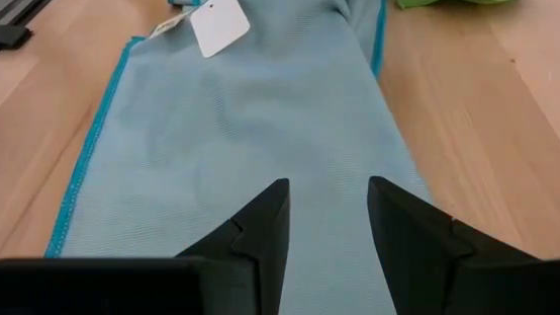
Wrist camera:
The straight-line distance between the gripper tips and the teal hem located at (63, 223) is 6.0 inches.
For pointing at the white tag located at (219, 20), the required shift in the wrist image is up.
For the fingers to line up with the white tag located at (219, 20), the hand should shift 2.4 inches left.
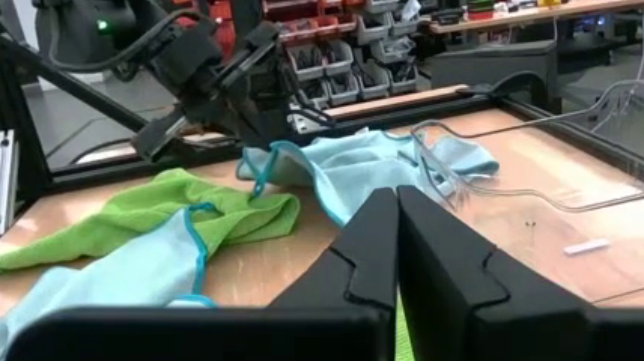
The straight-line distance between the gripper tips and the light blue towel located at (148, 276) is 14.8 inches.
